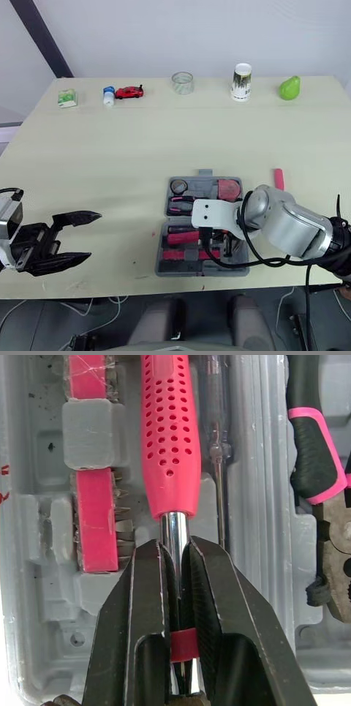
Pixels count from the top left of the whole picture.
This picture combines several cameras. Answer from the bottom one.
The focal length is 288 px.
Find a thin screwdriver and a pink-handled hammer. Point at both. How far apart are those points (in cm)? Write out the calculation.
Thin screwdriver: pixel (215, 443), depth: about 12.6 cm
Pink-handled hammer: pixel (169, 436), depth: about 9.8 cm
Gap across the image: about 2.3 cm
Depth gap = 12.6 - 9.8 = 2.8 cm
Distance = sqrt(gap across the image^2 + depth gap^2) = sqrt(2.3^2 + 2.8^2) = 3.6 cm
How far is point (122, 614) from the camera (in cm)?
6.3
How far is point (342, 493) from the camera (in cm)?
12.2
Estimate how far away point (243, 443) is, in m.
0.121
